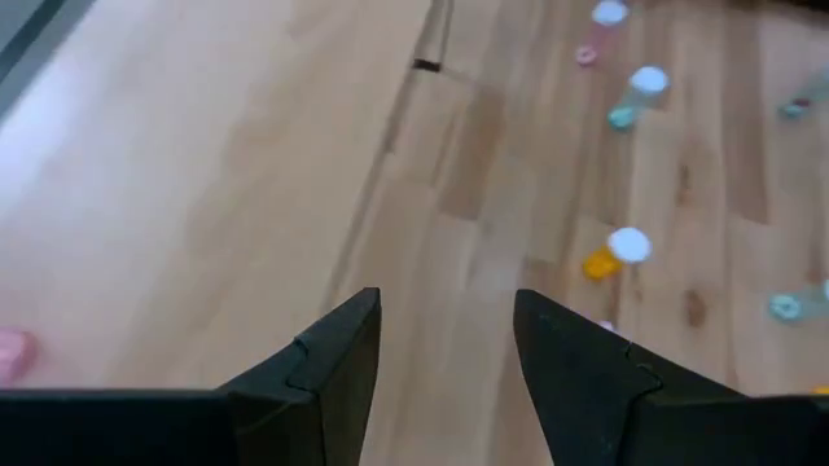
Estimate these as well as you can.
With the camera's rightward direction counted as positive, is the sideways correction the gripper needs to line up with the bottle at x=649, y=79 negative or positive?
positive
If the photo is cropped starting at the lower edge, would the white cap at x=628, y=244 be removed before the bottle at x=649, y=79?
yes
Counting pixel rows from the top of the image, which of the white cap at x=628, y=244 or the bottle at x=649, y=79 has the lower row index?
the bottle
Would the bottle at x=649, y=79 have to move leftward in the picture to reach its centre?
yes
